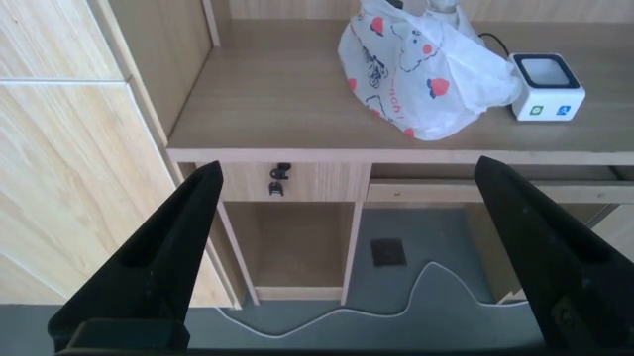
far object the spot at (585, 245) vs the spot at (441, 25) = the spot at (441, 25)
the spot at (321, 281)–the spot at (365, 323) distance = 0.188 metres
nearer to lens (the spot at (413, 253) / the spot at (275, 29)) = the spot at (275, 29)
